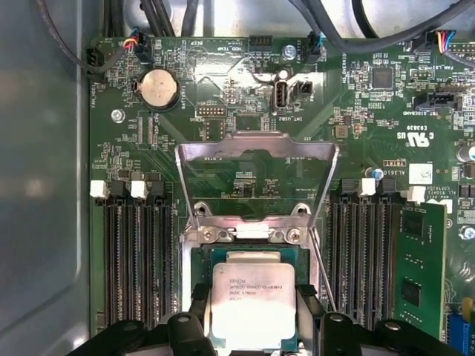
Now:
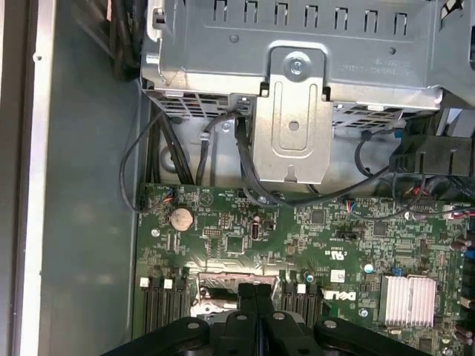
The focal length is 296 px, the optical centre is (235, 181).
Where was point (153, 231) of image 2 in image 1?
[114, 114]
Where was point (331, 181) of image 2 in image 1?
[396, 29]
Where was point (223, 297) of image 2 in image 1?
[235, 212]
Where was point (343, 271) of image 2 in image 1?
[429, 166]
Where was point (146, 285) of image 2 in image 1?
[102, 193]
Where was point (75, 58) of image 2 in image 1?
out of view
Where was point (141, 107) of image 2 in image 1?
out of view
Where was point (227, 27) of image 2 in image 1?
out of view
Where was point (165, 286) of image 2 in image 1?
[134, 194]
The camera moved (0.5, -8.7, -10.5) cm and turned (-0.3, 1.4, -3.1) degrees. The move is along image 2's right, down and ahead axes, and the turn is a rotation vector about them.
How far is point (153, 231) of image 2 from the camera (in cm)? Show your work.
In image 1: (114, 114)
Lens distortion: small
With the camera's turn undone = (114, 114) rotated by (0.3, -1.4, 3.1) degrees = (109, 105)
Shift in y = 105 - 231 = -126 px
Pixels from centre = 105 - 181 = -76 px
Depth = (focal length * move down - pixels from centre * move ahead) / shift = (296 * (-8.7) - (-76) * (-10.5)) / (-126) = (-2575.2 - 798) / (-126) = -3373.2 / (-126) = 26.8 cm
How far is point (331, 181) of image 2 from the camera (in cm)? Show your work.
In image 1: (396, 29)
Lens distortion: small
With the camera's turn undone = (396, 29) rotated by (0.3, -1.4, 3.1) degrees = (395, 38)
Shift in y = 38 - 181 = -143 px
Pixels from centre = 38 - 181 = -143 px
Depth = (focal length * move down - pixels from centre * move ahead) / shift = (296 * (-8.7) - (-143) * (-10.5)) / (-143) = (-2575.2 - 1501.5) / (-143) = -4076.7 / (-143) = 28.5 cm
